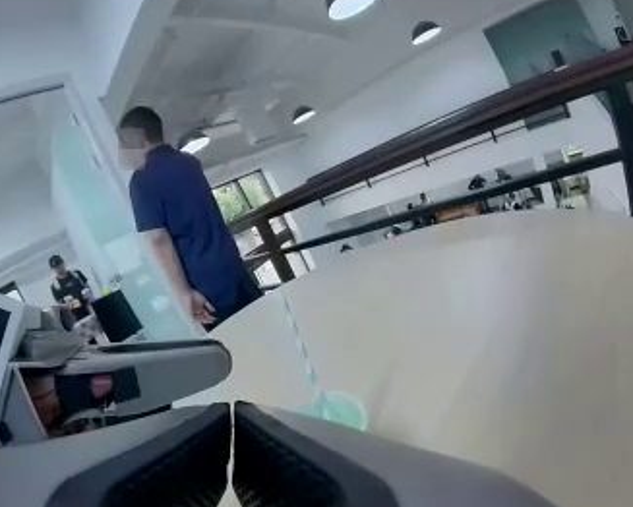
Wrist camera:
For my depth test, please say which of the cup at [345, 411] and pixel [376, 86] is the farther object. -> pixel [376, 86]
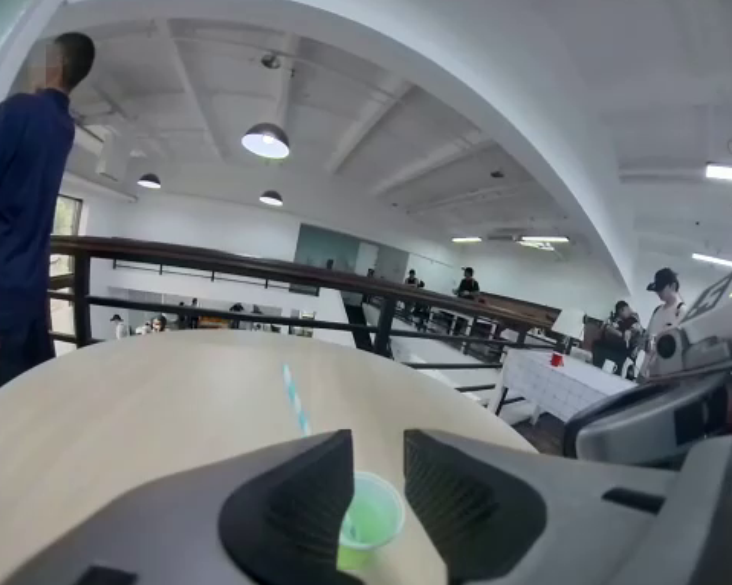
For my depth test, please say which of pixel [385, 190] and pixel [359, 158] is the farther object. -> pixel [385, 190]
